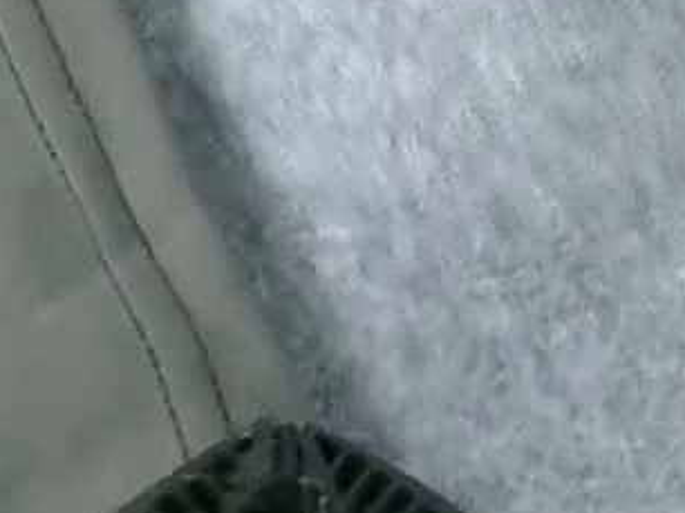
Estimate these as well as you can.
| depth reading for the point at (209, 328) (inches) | 6 |
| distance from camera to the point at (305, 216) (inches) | 7 |
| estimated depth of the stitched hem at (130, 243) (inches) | 6 |
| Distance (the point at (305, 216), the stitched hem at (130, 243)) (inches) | 1 |
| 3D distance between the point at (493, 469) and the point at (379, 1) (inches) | 3 |
